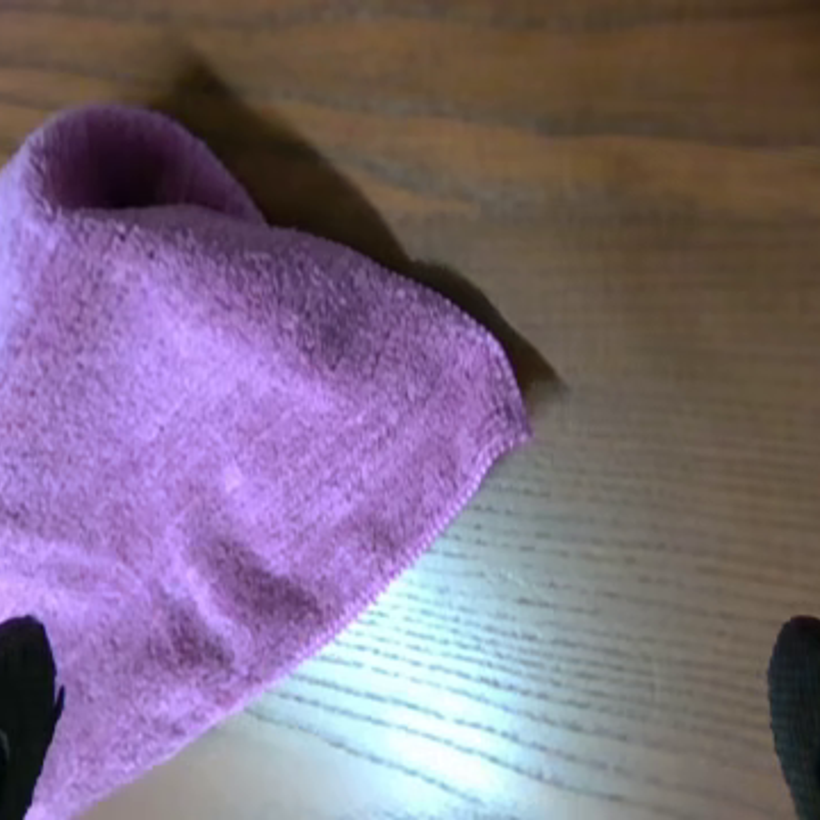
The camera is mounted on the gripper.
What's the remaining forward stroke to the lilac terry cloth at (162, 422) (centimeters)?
11.8 cm.
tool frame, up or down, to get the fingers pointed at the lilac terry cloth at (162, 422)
Down.
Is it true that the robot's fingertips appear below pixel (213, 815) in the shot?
No.
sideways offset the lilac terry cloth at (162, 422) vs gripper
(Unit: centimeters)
Left: 6.9 cm.
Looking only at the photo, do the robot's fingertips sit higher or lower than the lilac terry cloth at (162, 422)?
Lower.
